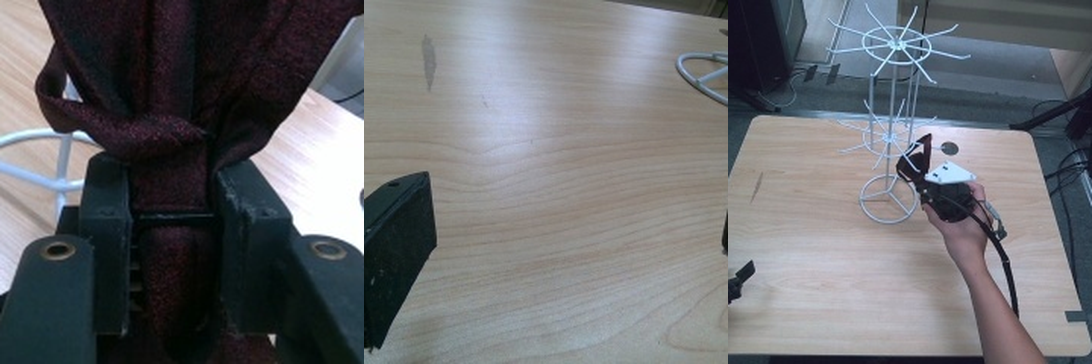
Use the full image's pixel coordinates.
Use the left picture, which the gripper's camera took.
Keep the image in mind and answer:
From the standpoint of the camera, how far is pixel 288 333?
78 millimetres

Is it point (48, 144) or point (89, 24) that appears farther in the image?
point (48, 144)

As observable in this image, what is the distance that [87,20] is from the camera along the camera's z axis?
8.7cm

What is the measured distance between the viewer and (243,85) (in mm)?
90

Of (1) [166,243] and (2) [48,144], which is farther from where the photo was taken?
(2) [48,144]

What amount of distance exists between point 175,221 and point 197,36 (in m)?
0.040

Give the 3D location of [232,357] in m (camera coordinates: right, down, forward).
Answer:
(0.011, 0.038, 0.097)

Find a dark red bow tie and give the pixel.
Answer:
(207, 54)

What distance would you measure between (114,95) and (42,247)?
0.038 m

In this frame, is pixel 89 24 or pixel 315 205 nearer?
pixel 89 24

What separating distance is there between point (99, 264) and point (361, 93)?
1670 mm

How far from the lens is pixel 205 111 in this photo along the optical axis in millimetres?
94

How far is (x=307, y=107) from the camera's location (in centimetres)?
37.3

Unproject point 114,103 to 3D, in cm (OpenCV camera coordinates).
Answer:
(-1.5, -1.7, 9.2)

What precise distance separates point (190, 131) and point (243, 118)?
0.013 meters

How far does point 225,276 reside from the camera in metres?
0.091

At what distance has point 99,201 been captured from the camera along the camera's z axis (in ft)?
0.270

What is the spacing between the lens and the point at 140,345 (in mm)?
95
